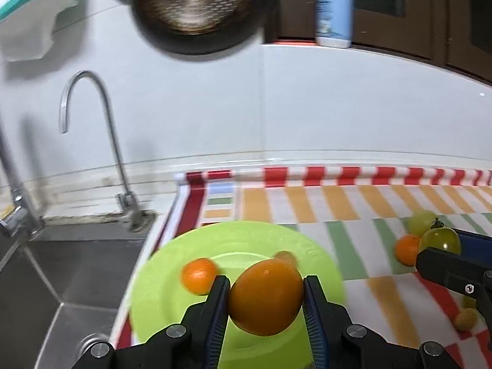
[request] Measured side to side, is the orange fruit at (267, 294) larger than 20 mm?
[reply] Yep
[request] Quick check: how far is the green plate at (251, 361) from the orange fruit at (267, 294)?
[reply] ~126 mm
[request] depth of the green plate at (251, 361)
[reply] ~194 mm
